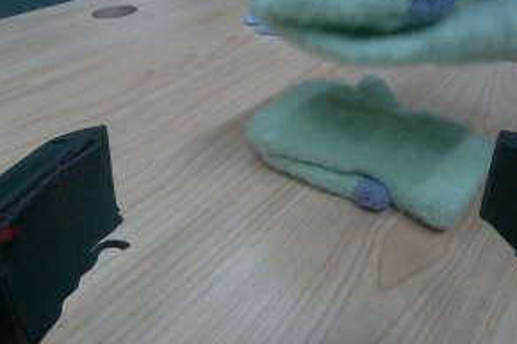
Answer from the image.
Suppose the planner mirrors the frame horizontally. Which side, left or right, holds the green mitten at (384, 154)?
A. right
B. left
-> B.
Turning the picture 90 degrees clockwise into portrait, which half would hold the green mitten, the bottom or top?
A. bottom
B. top
-> A.
